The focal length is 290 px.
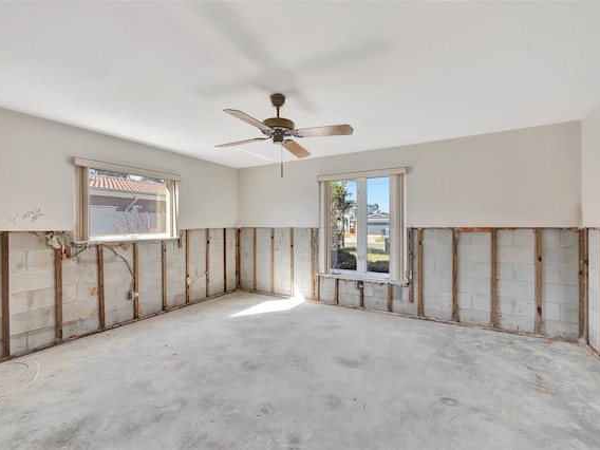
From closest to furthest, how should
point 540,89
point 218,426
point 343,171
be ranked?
point 218,426, point 540,89, point 343,171

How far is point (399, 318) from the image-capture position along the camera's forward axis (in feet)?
14.2

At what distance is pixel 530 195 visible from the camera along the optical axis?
143 inches

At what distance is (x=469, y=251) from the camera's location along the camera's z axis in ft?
13.1

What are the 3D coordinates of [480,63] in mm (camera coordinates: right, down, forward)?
(1362, -1217, 2168)

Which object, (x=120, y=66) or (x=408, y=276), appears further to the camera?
(x=408, y=276)

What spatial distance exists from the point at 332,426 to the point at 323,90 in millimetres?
2671

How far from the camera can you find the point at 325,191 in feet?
16.9

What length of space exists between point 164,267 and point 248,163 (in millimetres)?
2434

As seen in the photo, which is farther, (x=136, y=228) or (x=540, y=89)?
(x=136, y=228)

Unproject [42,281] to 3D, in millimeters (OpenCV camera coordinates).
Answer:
(-2933, 644, 3261)

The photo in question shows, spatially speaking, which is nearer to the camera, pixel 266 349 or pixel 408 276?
pixel 266 349

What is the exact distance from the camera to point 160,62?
214 cm

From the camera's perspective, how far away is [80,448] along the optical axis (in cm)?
179

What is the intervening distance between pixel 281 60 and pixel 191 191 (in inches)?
139

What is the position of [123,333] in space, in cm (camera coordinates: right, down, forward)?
(-230, 141, 372)

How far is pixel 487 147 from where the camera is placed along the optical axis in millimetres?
3859

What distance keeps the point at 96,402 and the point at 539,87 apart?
14.9 ft

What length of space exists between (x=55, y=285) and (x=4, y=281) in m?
0.46

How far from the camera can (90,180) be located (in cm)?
368

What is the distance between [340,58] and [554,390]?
126 inches

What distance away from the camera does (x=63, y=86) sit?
247 cm

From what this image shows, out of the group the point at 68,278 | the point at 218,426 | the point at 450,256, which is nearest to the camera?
the point at 218,426
